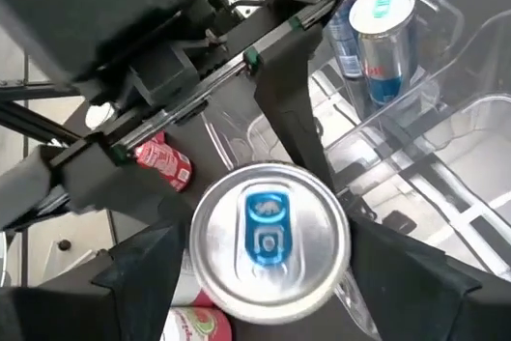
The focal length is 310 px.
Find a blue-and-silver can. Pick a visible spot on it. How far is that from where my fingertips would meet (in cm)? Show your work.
Where the fingertips would meet: pixel (265, 222), depth ≈ 10.9 cm
Blue-and-silver can: pixel (380, 42), depth ≈ 28.0 cm
Forward = object depth - fingertip depth = 28.0 - 10.9 = 17.1 cm
Right of the fingertips ≈ 12.0 cm
Down from the fingertips ≈ -13.3 cm
Total distance = √(forward² + right² + down²) = √(17.1² + 12.0² + (-13.3)²) = 24.8 cm
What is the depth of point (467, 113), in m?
0.33
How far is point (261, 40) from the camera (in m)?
0.13
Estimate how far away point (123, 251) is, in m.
0.07
